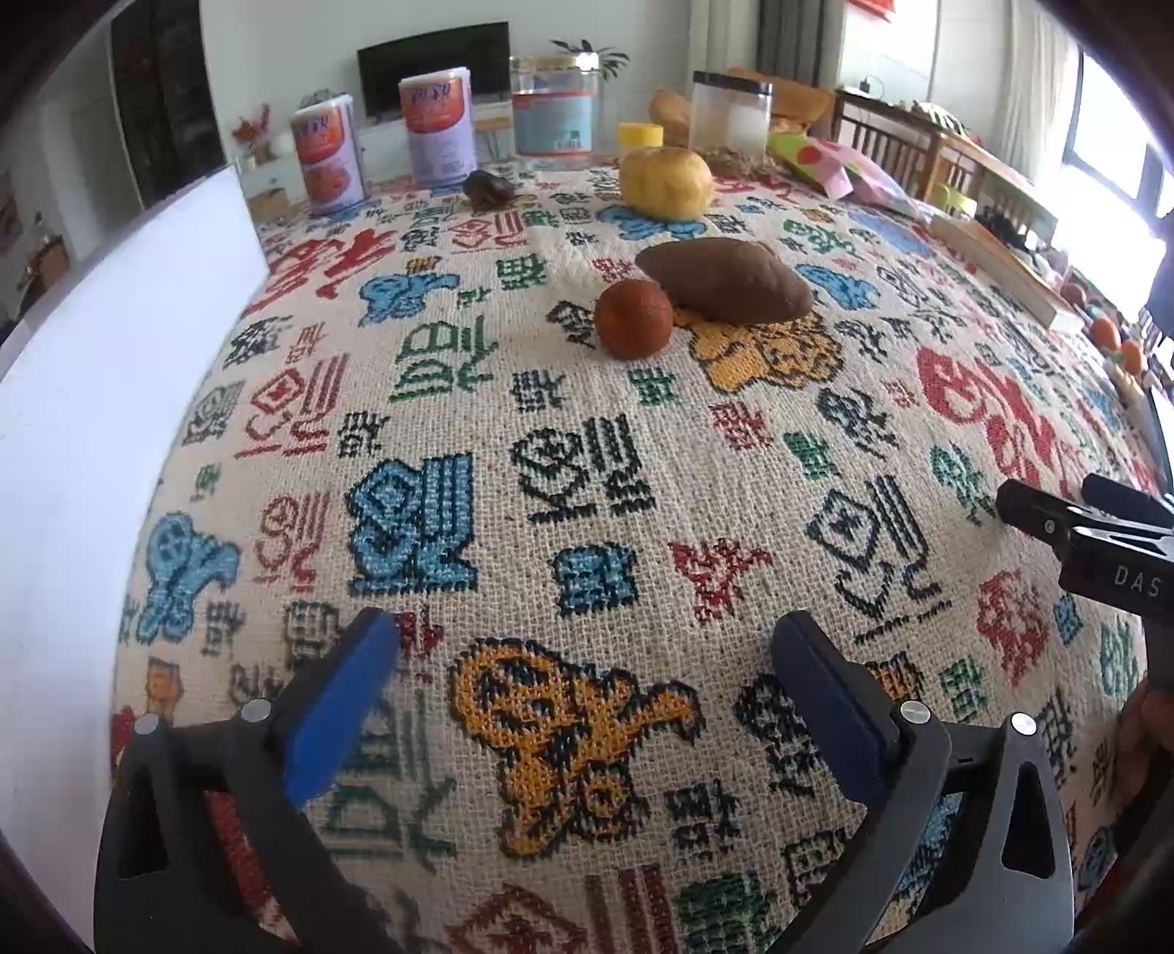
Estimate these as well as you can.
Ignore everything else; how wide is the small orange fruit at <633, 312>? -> about 30 mm
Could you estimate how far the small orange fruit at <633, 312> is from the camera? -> about 159 mm
